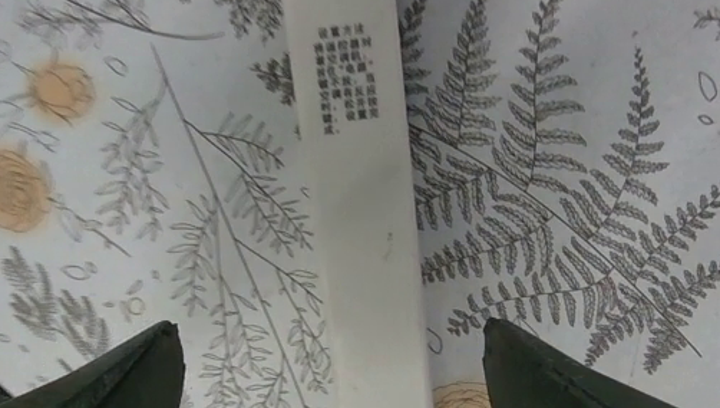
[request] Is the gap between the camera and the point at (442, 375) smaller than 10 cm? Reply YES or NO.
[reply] NO
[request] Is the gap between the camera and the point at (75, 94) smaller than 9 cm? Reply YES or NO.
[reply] NO
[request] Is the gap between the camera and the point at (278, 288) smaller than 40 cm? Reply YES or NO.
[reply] YES
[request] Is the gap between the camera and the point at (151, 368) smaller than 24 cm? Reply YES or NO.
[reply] YES
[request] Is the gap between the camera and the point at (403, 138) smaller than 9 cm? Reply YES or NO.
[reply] NO
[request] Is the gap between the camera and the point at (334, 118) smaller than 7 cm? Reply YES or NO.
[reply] NO
